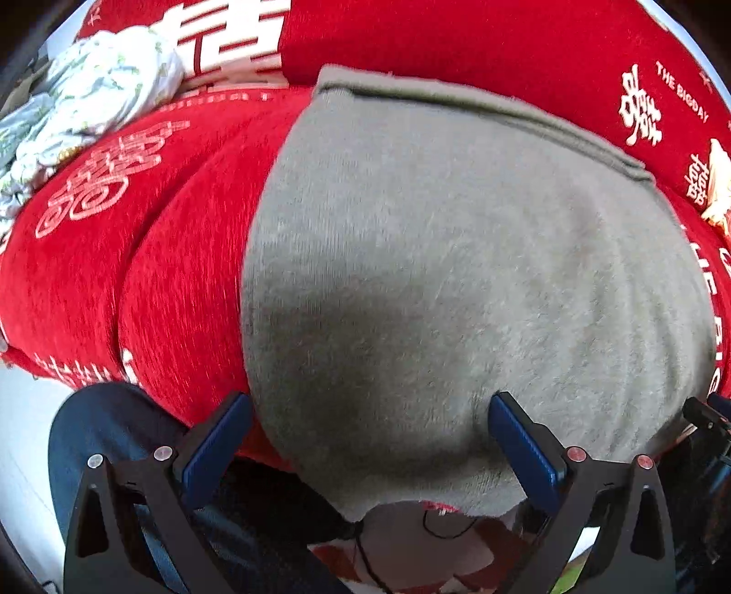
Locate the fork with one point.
No fork in view, so I can't say.
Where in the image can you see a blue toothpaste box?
I can't find the blue toothpaste box in this picture.
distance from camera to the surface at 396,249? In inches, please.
I'd estimate 4.5 in.
